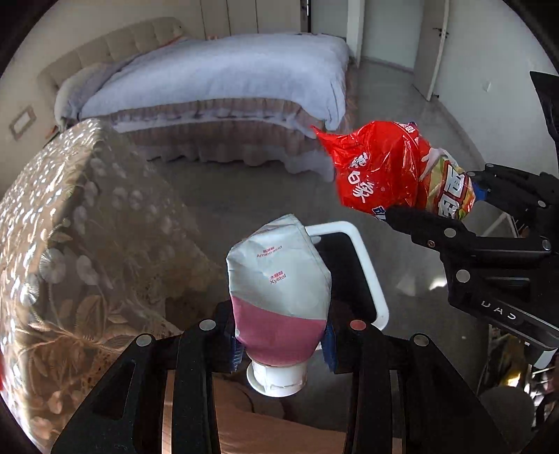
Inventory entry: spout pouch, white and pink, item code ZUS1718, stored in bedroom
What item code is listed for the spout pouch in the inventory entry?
The item code listed is ZUS1718.
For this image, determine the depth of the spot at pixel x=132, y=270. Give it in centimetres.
21.0
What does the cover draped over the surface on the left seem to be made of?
Patterned fabric
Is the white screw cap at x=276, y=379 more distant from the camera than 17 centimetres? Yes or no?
no
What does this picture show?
Black robot grippers hold a white-and-pink spout pouch and a shiny red bag in a bedroom, with a bed in the background and a cloth-covered surface on the left.
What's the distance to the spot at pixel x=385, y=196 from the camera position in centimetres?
11.8
